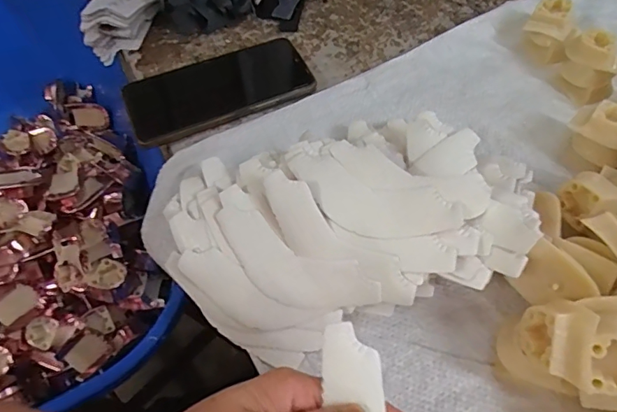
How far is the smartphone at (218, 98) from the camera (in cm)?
41.9
